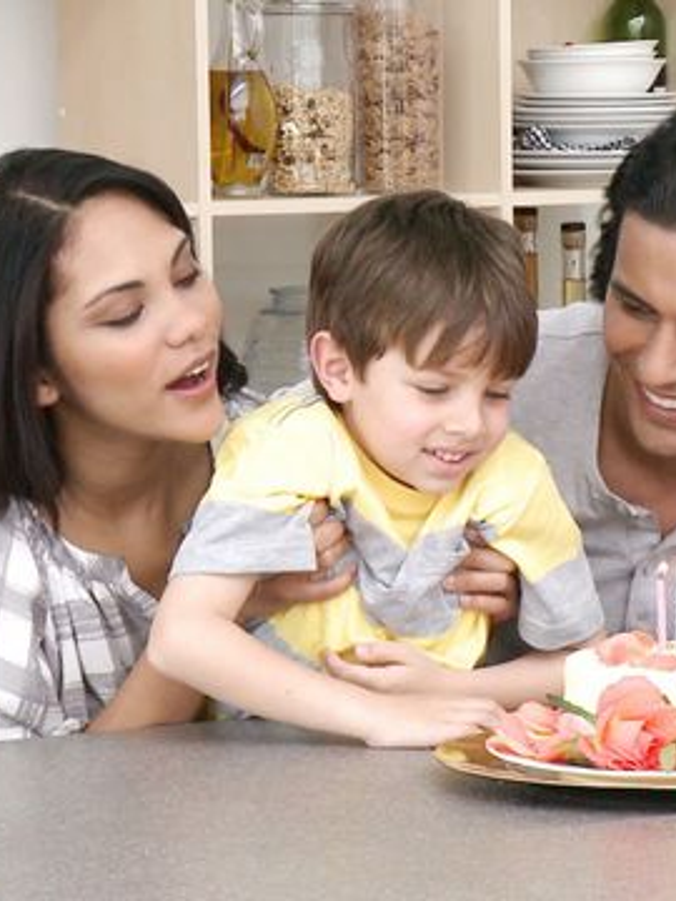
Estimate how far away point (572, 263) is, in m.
5.114
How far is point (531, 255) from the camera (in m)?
5.054
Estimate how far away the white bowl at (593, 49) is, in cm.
514.8
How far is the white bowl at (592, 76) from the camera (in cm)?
515.4
